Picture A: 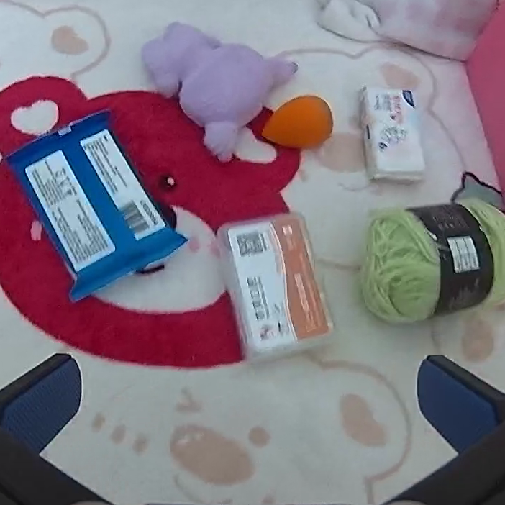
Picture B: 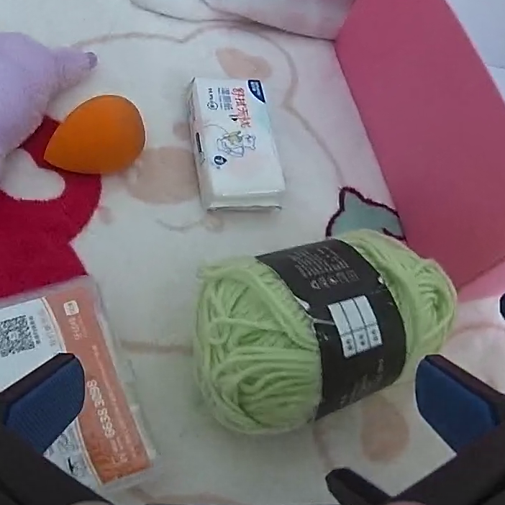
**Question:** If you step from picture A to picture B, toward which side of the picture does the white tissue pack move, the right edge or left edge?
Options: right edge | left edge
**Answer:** left edge

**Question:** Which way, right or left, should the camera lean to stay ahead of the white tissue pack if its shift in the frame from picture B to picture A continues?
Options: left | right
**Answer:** right

